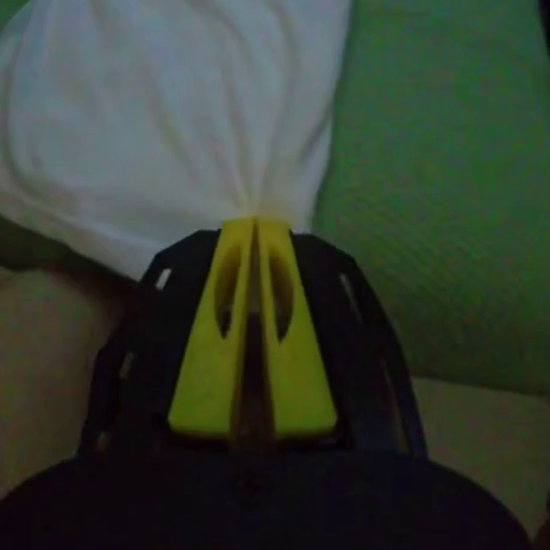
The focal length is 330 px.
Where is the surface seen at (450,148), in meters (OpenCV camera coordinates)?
(0.158, -0.109, 0.260)

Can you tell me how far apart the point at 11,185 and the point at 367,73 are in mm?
344

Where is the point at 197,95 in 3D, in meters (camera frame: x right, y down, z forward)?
(-0.063, -0.144, 0.241)

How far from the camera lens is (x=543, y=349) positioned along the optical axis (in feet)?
0.899

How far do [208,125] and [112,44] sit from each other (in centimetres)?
14.0

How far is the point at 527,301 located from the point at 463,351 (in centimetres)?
7.6

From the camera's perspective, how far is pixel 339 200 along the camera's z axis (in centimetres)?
25.3

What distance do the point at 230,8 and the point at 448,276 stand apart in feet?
1.028

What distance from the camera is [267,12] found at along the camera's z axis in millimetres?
253

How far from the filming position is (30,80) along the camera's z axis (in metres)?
0.234

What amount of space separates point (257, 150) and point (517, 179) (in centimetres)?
24.4

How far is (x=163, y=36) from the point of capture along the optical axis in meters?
0.245

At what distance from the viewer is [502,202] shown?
0.257 m

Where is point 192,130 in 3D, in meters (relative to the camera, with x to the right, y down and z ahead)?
(-0.064, -0.111, 0.238)

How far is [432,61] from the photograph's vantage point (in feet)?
0.884

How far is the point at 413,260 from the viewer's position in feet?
0.832

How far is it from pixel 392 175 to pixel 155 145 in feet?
0.630

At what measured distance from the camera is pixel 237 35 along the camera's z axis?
24.8 cm
